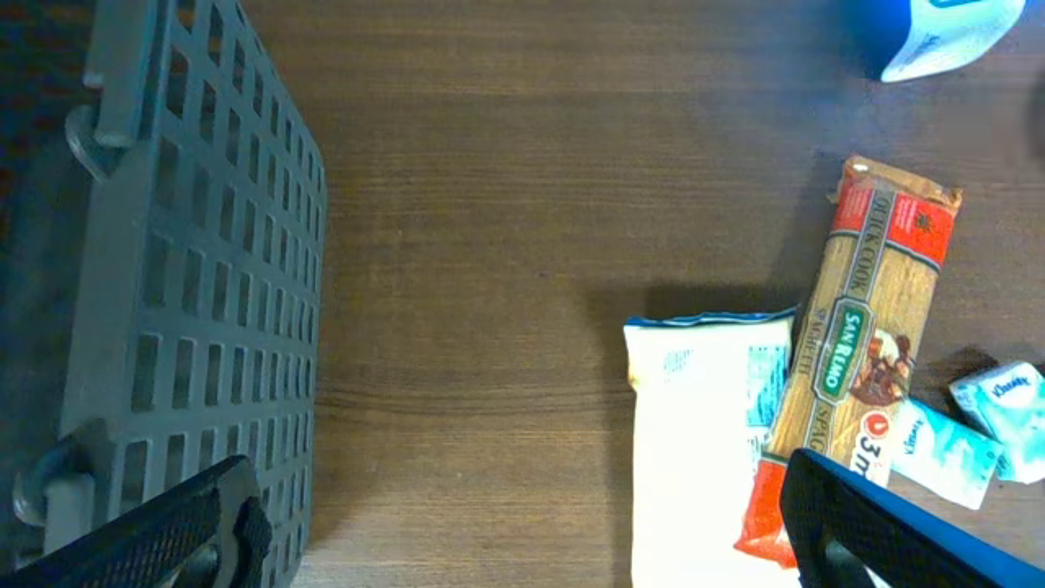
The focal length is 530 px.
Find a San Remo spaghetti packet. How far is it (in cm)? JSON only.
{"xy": [858, 345], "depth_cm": 37.4}
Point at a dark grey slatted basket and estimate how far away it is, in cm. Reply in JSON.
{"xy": [190, 373], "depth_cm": 20.4}
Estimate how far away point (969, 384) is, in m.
0.395
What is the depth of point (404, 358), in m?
0.419
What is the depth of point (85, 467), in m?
0.148
